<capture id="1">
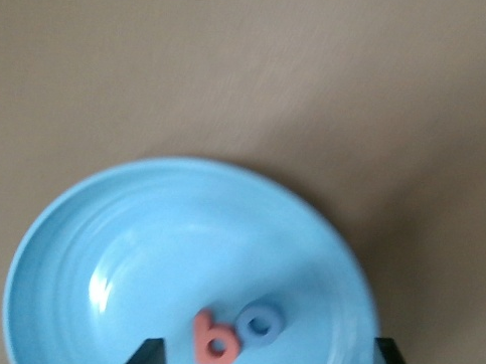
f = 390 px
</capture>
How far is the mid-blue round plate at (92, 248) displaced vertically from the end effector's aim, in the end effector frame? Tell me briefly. A correction of 33 mm up.
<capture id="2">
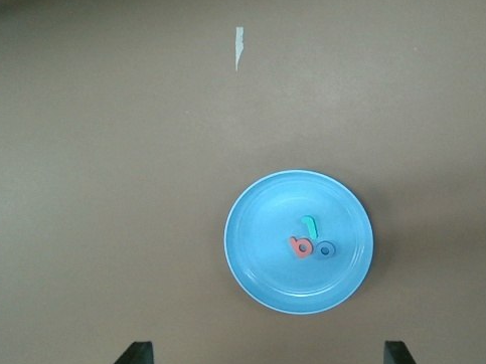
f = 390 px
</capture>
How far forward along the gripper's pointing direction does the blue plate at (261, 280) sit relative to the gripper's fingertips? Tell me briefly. Roughly 370 mm ahead of the tips.
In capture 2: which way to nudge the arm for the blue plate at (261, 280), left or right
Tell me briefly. Left, I think.
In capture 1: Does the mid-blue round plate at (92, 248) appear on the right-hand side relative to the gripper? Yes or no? No.
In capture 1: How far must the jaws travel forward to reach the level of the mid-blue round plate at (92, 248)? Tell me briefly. Around 50 mm to go.
